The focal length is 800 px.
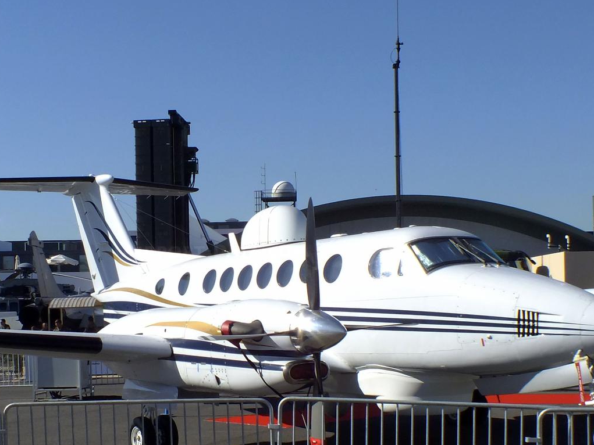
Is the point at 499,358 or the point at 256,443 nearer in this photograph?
the point at 499,358

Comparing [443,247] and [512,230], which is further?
[512,230]

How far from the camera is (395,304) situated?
9.38 m

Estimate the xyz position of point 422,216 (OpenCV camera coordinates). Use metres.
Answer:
(6.51, -0.29, 42.63)

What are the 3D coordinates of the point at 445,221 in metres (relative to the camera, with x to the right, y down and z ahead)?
(7.65, -0.05, 42.33)

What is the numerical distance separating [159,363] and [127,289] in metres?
3.57

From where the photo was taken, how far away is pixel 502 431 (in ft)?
40.3

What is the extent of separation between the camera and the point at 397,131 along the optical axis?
64.5 ft

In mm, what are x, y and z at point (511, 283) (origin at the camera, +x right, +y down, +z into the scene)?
(2277, 665, 8794)

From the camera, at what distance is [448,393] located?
956 cm

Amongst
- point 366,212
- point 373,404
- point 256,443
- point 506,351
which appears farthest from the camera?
point 366,212

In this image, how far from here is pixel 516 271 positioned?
9136 millimetres

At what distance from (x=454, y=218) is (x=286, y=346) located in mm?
34395

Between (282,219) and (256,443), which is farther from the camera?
(282,219)

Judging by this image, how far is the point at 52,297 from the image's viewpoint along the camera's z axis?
18.3 metres

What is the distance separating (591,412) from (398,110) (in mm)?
13825

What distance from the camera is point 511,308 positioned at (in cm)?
859

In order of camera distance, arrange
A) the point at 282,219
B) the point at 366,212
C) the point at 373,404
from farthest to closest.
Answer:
1. the point at 366,212
2. the point at 282,219
3. the point at 373,404

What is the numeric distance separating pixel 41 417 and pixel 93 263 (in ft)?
13.3

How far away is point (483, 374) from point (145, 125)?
20.0m

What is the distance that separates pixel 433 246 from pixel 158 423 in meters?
3.95

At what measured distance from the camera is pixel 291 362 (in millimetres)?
8864

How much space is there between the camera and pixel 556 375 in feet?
31.4
